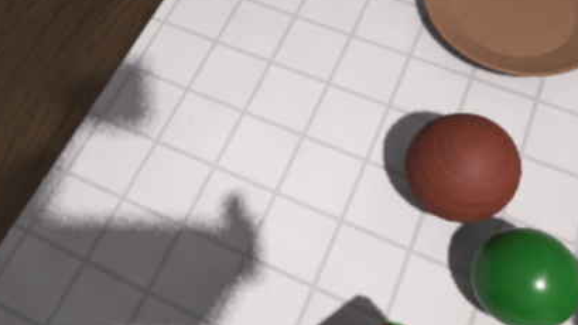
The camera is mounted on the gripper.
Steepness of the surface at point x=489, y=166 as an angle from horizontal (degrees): 22
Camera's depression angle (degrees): 68
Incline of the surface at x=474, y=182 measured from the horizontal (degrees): 37
